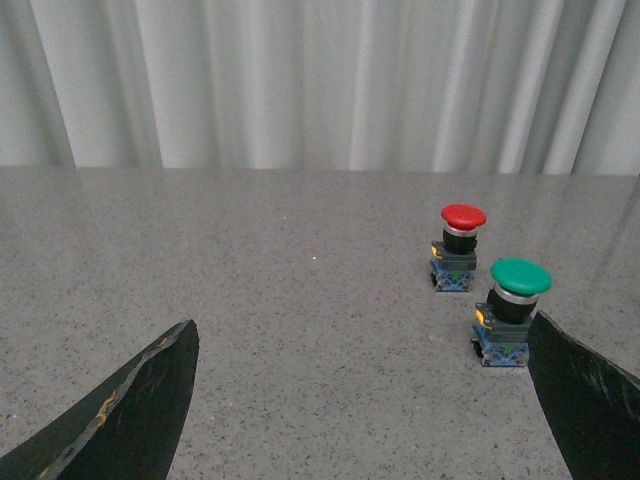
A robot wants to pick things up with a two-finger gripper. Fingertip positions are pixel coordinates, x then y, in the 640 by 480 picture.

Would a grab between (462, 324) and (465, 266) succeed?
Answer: No

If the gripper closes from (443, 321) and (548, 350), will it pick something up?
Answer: No

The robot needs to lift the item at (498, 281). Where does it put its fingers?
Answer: [[464, 298], [561, 319]]

